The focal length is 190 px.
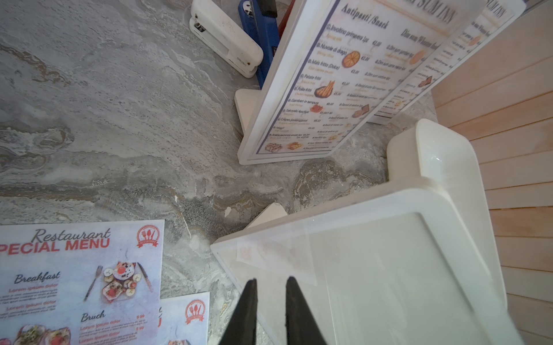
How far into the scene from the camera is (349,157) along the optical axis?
0.359m

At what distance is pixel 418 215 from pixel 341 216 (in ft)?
0.106

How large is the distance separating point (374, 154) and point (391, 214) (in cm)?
35.2

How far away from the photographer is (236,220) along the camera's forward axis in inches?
9.74

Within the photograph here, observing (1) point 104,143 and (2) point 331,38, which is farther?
(1) point 104,143

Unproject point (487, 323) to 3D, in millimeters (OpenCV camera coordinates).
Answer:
(91, 58, 81)

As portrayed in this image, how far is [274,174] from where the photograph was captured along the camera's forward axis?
0.927 feet

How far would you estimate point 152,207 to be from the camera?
0.693ft

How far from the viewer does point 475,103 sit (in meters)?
0.535

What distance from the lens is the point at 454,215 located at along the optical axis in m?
0.071

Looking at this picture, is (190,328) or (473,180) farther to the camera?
(473,180)

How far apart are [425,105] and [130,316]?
2.359 feet

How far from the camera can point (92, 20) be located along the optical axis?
21.9 centimetres

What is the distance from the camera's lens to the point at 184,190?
0.228m

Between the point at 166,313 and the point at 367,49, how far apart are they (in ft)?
0.973

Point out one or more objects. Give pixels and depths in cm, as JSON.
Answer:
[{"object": "empty white menu holder", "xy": [374, 268], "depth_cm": 10.1}, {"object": "white stapler", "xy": [227, 39], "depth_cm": 25.4}]

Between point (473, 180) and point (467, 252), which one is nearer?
point (467, 252)

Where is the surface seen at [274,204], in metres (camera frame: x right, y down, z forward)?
(0.003, 0.037, 0.266)
